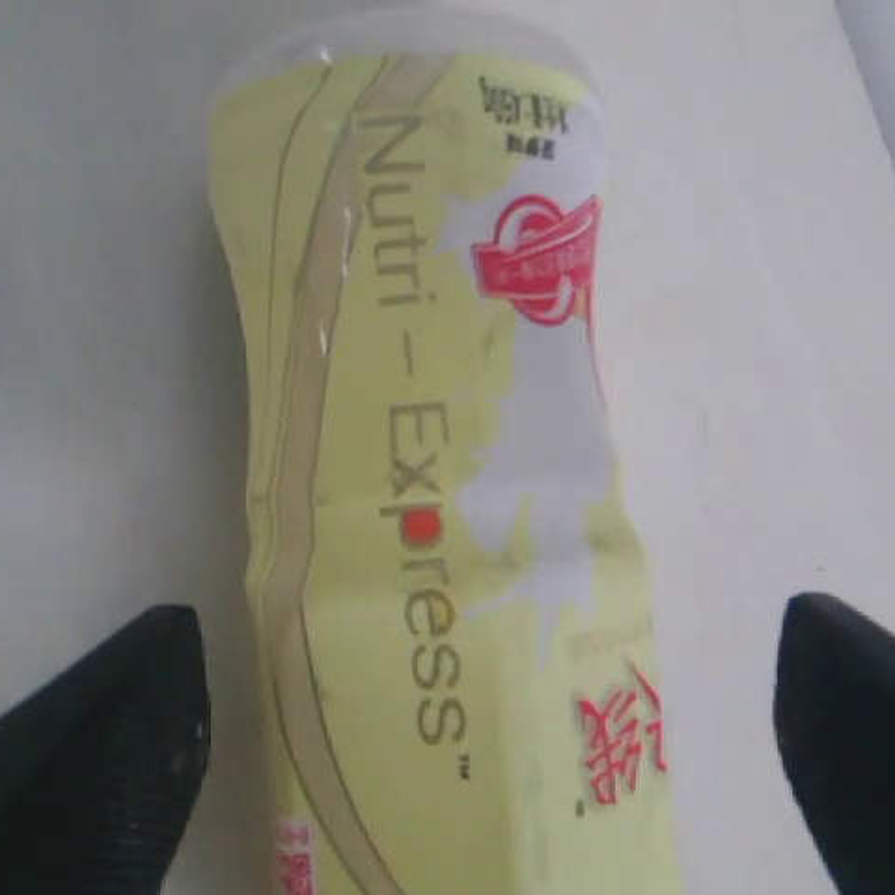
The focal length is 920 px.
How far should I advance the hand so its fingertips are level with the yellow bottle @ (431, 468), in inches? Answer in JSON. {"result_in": 0.4}
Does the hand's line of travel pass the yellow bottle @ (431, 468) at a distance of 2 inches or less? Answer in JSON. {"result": true}
